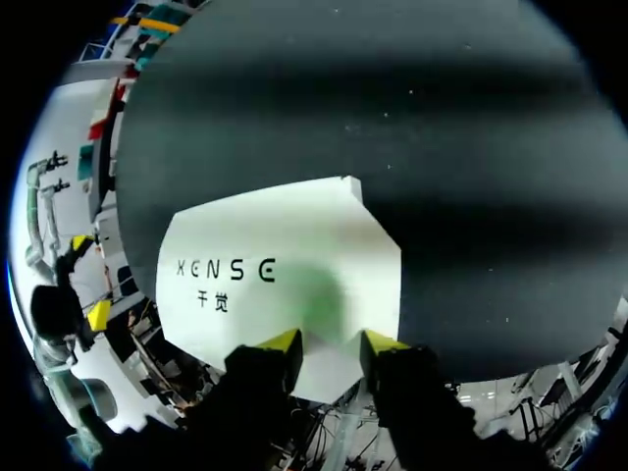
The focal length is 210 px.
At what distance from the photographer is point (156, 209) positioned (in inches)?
10.38

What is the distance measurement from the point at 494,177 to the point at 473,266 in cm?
7.6

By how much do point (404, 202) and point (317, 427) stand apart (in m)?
1.608

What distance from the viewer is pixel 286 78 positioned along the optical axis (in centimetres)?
14.2

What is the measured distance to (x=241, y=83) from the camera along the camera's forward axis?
0.510 ft

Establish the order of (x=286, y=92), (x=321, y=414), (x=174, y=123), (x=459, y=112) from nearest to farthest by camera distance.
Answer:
(x=459, y=112)
(x=286, y=92)
(x=174, y=123)
(x=321, y=414)

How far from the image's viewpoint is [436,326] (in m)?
0.165

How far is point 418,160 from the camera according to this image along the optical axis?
134 mm

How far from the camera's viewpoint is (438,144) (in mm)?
124

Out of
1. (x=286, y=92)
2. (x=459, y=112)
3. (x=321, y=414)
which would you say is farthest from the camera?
(x=321, y=414)

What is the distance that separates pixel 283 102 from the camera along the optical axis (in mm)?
151

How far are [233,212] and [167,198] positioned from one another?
19.7 centimetres

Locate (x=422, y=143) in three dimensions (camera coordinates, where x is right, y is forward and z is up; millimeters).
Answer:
(71, 128, 81)

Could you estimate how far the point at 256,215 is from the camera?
0.499ft

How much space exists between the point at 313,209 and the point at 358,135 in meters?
0.071

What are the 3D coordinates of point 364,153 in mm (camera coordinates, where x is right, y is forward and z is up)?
(29, 145, 75)

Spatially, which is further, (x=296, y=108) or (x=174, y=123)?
(x=174, y=123)

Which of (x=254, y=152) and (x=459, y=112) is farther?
(x=254, y=152)

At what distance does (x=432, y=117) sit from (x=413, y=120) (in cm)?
1.6

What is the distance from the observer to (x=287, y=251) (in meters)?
0.141

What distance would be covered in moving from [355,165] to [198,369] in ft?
10.693

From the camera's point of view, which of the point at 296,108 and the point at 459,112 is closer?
the point at 459,112

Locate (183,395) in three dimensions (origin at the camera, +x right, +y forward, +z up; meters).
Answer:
(-1.735, 1.527, -1.738)
